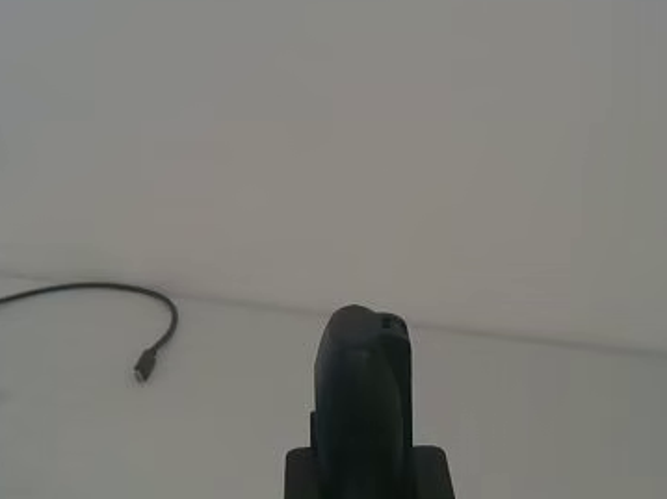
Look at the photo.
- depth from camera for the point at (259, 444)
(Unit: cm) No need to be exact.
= 45
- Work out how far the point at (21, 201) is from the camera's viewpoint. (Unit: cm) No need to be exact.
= 68
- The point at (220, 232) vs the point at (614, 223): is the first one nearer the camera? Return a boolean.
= False
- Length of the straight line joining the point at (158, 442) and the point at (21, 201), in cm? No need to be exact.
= 34
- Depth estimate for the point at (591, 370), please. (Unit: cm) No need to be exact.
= 54
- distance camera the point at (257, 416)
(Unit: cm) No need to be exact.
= 48
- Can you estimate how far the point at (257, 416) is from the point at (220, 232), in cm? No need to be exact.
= 21
